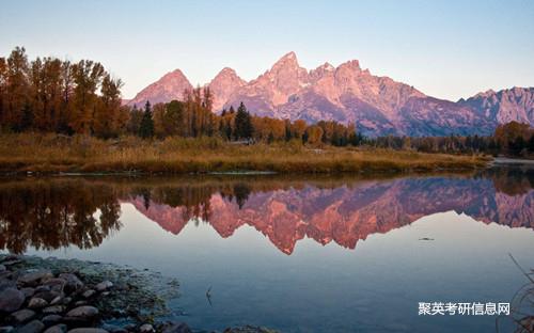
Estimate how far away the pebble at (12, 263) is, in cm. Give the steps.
Edge pixels: (1, 264), (21, 261)
Actual size ≈ 36.4 cm
Size in pixels = √((21 − 1)² + (264 − 261)²) = 20 px
Focal length ≈ 420 px
Depth = focal length × actual size / size in pixels = 420 × 36.4 / 20 = 764.4 cm
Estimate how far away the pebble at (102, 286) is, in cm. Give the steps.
Edge pixels: (95, 289), (112, 282)
Actual size ≈ 27.3 cm
Size in pixels = √((112 − 95)² + (289 − 282)²) = 18 px
Depth = focal length × actual size / size in pixels = 420 × 27.3 / 18 = 637.0 cm
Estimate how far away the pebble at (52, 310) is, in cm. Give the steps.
Edge pixels: (42, 309), (65, 309)
Actual size ≈ 28.9 cm
Size in pixels = 65 − 42 = 23 px
Depth = focal length × actual size / size in pixels = 420 × 28.9 / 23 = 527.7 cm
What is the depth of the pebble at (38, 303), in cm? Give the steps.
Edge pixels: (28, 302), (47, 303)
Actual size ≈ 25.7 cm
Size in pixels = √((47 − 28)² + (303 − 302)²) = 19 px
Depth = focal length × actual size / size in pixels = 420 × 25.7 / 19 = 568.1 cm
